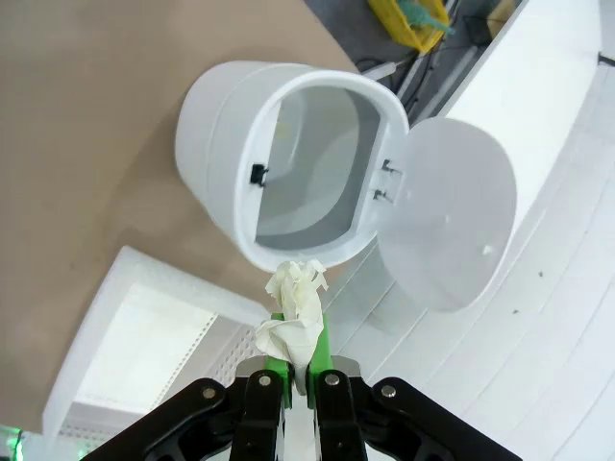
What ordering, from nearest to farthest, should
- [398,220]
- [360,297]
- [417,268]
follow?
1. [417,268]
2. [398,220]
3. [360,297]

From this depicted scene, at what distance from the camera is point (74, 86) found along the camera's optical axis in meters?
0.205

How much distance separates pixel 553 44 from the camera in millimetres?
597

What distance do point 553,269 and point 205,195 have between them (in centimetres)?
133.3

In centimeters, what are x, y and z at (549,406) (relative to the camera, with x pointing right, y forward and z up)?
(84.2, 90.7, -58.4)

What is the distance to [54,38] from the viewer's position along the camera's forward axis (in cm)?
17.6

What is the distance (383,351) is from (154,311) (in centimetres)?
123.0

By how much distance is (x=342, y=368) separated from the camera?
0.113 m

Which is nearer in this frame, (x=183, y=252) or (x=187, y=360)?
(x=183, y=252)

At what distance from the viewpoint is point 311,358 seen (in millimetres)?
118

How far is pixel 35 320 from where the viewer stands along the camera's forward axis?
0.851 ft

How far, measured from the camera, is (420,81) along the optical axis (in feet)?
5.307

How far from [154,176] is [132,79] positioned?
0.087 metres

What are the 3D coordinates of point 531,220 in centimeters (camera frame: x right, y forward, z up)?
(90.8, 121.1, 7.7)

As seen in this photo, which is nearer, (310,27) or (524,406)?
(310,27)

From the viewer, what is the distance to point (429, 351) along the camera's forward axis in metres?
1.261

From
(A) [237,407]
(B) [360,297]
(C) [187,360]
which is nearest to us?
(A) [237,407]

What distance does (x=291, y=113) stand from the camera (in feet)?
1.017

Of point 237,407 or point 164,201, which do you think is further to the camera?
point 164,201

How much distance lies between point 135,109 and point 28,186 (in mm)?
110

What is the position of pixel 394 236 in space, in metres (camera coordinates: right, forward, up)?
(0.061, 0.242, 0.002)

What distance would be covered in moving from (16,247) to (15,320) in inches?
3.16

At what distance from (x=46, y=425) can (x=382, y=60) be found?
1.675 m
